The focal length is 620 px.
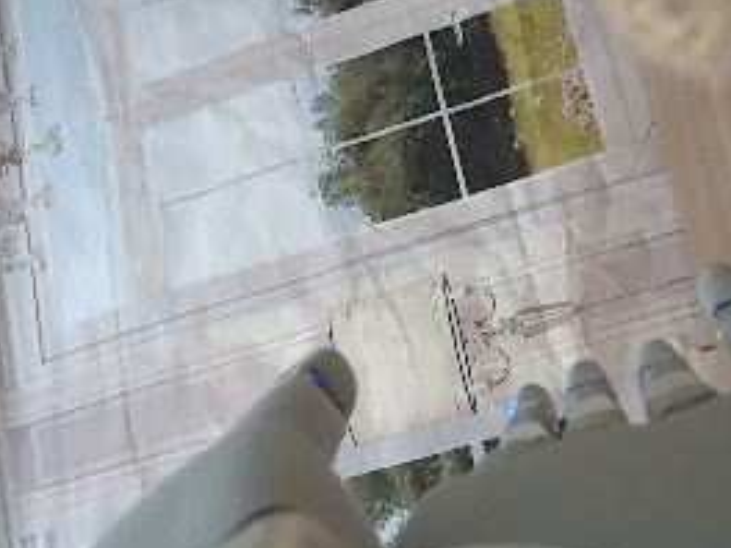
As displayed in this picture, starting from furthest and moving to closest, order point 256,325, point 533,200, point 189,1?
1. point 189,1
2. point 256,325
3. point 533,200

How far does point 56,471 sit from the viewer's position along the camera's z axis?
618mm

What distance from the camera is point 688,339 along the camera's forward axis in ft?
1.54

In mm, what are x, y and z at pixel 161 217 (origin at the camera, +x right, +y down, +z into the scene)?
(-184, -48, 616)

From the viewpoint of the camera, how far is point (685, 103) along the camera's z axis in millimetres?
389

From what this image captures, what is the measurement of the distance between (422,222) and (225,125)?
210 millimetres

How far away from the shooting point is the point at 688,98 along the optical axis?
38.1 cm

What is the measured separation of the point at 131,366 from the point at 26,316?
0.13 metres

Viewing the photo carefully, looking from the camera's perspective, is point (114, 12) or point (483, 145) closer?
point (483, 145)

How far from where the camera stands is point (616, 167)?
49.9 centimetres

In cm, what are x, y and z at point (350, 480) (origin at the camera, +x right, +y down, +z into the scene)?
(-0.9, 16.1, 52.7)

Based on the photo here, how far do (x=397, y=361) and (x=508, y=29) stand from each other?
28.8cm

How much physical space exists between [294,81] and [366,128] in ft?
0.28

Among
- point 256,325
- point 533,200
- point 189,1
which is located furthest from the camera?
point 189,1

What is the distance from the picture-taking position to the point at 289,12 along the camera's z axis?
60.5cm

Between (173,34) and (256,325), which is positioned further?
(173,34)

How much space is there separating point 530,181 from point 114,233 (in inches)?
15.51

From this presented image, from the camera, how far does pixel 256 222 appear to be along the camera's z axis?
585mm

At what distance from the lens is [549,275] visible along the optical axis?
0.50 metres

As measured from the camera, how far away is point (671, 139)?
44.2 centimetres

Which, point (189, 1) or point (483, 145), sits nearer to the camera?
point (483, 145)

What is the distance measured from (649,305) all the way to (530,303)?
9.9 centimetres

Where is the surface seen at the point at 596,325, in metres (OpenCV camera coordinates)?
(0.195, 0.039, 0.489)
